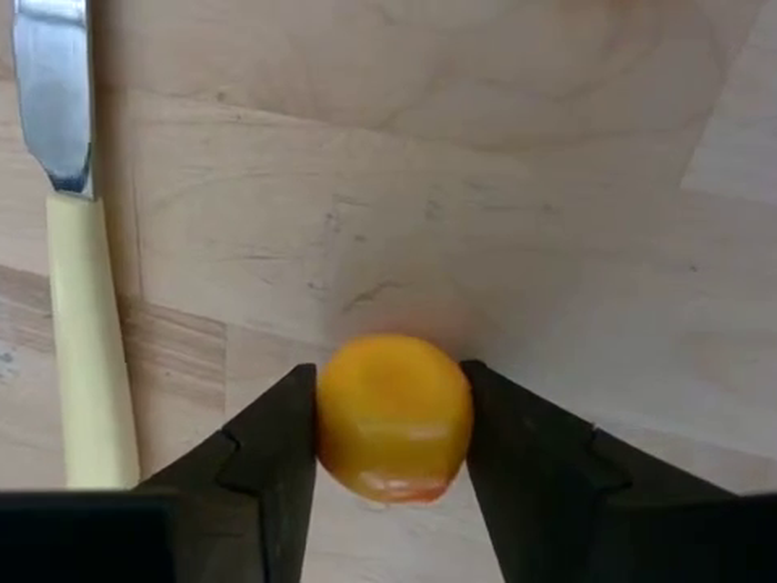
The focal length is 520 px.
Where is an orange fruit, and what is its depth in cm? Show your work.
Location: (394, 395)
Endpoints: (394, 334), (394, 501)
Span in pixels = 501 - 334 = 167 px
Physical span: about 2.9 cm
Distance from the camera = focal length * physical span / span in pixels = 520 * 2.9 / 167 = 9.0 cm
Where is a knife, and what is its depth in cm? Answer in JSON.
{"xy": [52, 86], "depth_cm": 9.6}
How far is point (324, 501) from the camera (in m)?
0.14
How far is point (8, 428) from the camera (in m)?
0.16
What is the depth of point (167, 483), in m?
0.06
